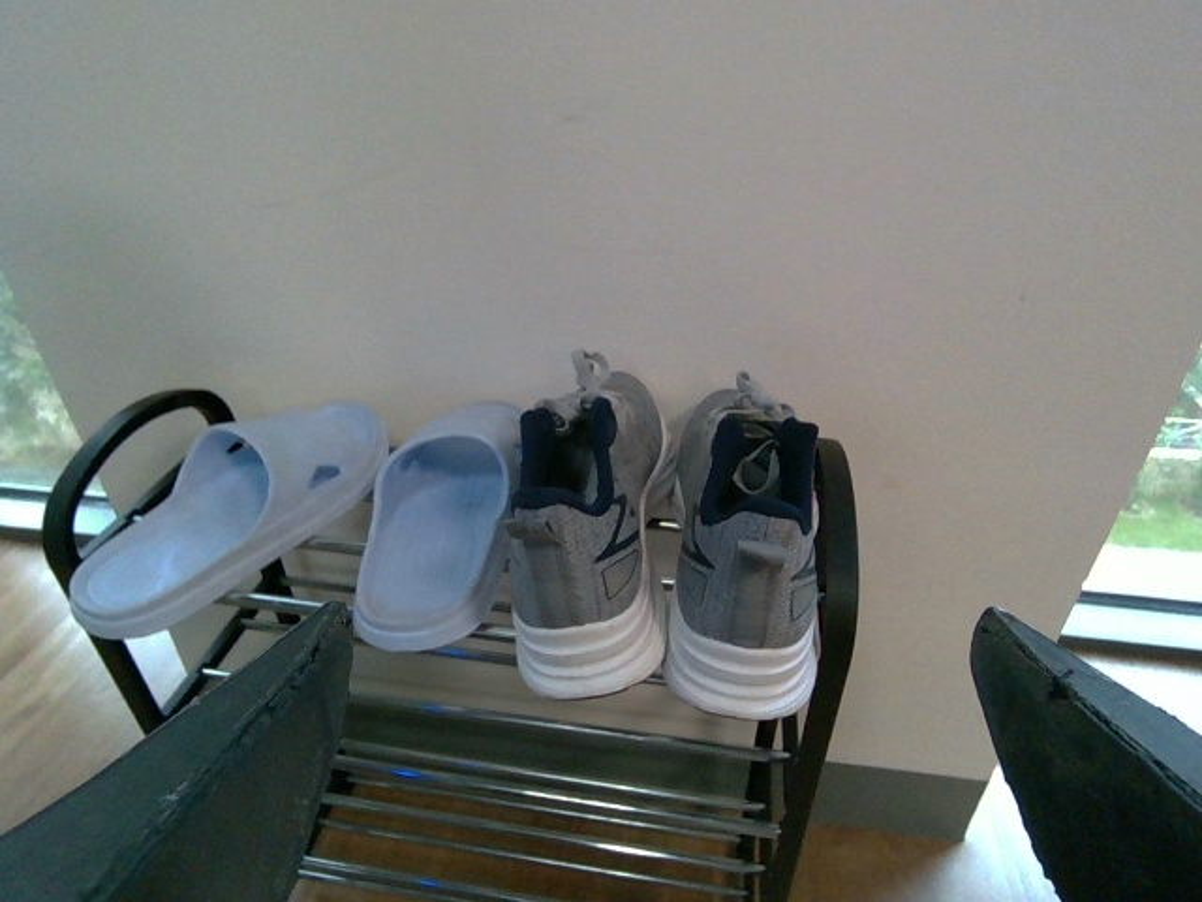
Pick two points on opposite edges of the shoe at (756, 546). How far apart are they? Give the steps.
Physical span ≈ 7.0 cm
Edge pixels: (681, 543), (814, 550)
Span in pixels = √((814 − 681)² + (550 − 543)²) = 133 px
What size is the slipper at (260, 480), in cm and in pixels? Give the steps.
Physical span ≈ 23.7 cm
Edge pixels: (72, 608), (368, 409)
Span in pixels = √((368 − 72)² + (608 − 409)²) = 357 px
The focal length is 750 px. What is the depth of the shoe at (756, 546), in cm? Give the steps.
Depth = focal length × physical span ÷ span in pixels = 750 × 7.0 ÷ 133 = 39.5 cm
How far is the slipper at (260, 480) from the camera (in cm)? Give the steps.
Depth = focal length × physical span ÷ span in pixels = 750 × 23.7 ÷ 357 = 49.8 cm
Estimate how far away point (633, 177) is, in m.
0.51
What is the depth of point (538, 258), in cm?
54.4
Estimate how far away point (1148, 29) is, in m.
0.43
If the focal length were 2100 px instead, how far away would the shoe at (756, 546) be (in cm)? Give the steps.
Depth = focal length × physical span ÷ span in pixels = 2100 × 7.0 ÷ 133 = 110.5 cm
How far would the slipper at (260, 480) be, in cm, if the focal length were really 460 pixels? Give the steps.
Depth = focal length × physical span ÷ span in pixels = 460 × 23.7 ÷ 357 = 30.5 cm
